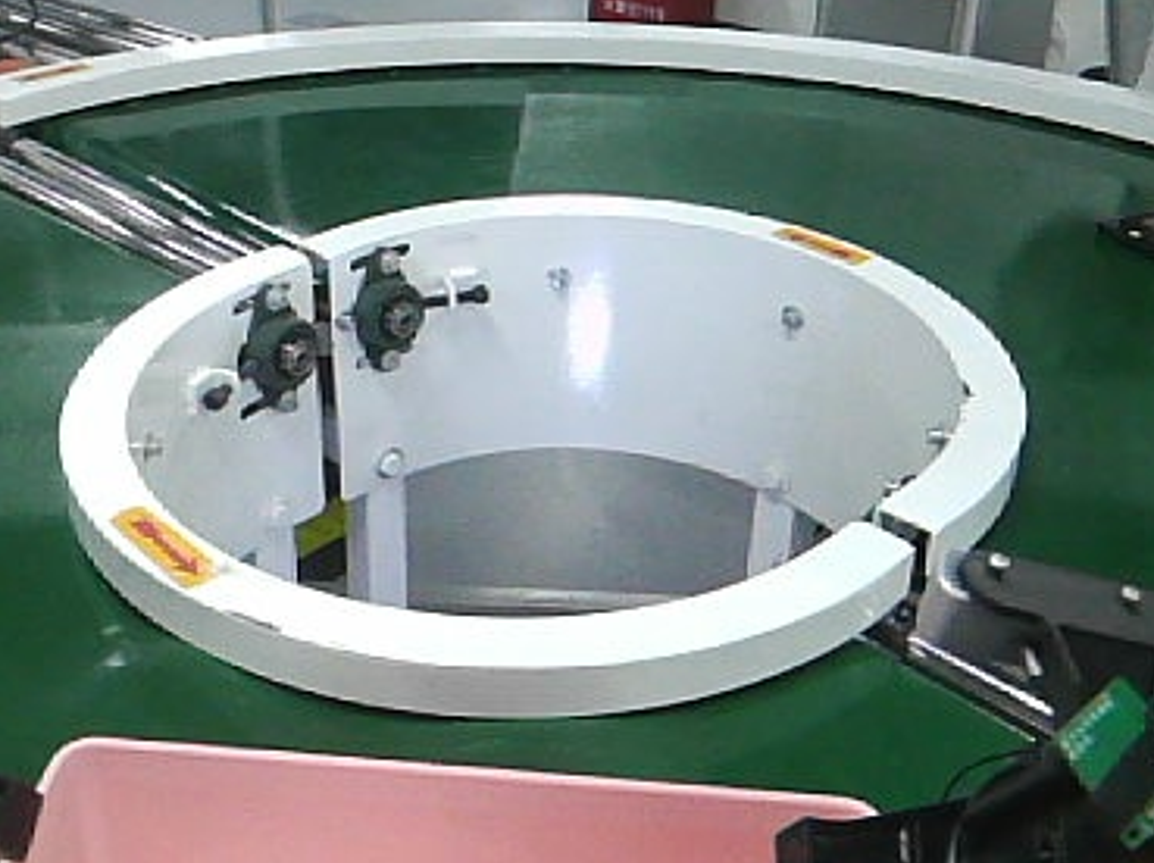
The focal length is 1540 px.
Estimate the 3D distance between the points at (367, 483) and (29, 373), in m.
0.318
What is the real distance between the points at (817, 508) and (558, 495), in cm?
114.7
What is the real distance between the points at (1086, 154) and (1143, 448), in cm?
64.4
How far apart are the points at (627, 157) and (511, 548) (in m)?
0.867
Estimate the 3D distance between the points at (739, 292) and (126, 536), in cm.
58.5
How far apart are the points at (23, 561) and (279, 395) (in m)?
0.321
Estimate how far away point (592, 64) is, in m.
1.754
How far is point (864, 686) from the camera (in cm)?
80.6
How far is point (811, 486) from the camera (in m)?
1.269
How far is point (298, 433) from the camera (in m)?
1.235
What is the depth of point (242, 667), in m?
0.797
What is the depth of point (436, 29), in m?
1.768
